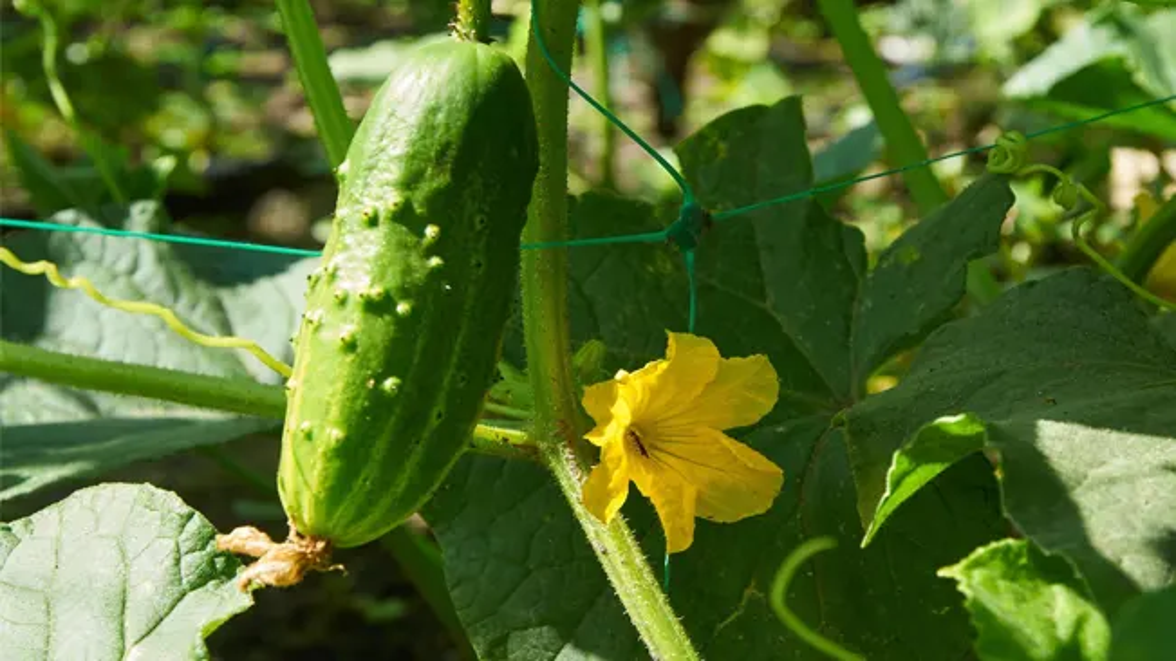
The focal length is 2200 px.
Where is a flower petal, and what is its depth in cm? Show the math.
Location: (719, 472)
Opposite edges: (649, 437), (774, 499)
Size in pixels = √((774 - 649)² + (499 - 437)²) = 140 px
True size ≈ 2.9 cm
Distance = focal length × true size / size in pixels = 2200 × 2.9 / 140 = 45.6 cm
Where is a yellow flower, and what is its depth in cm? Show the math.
Location: (683, 437)
Opposite edges: (602, 521), (765, 356)
Size in pixels = √((765 - 602)² + (521 - 356)²) = 232 px
True size ≈ 4.8 cm
Distance = focal length × true size / size in pixels = 2200 × 4.8 / 232 = 45.5 cm
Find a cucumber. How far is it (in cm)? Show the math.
Location: (409, 291)
Opposite edges: (336, 544), (477, 46)
Size in pixels = √((477 - 336)² + (544 - 46)²) = 518 px
True size ≈ 10.0 cm
Distance = focal length × true size / size in pixels = 2200 × 10.0 / 518 = 42.5 cm
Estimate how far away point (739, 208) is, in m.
0.565
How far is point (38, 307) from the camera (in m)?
0.642
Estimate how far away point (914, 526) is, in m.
0.500
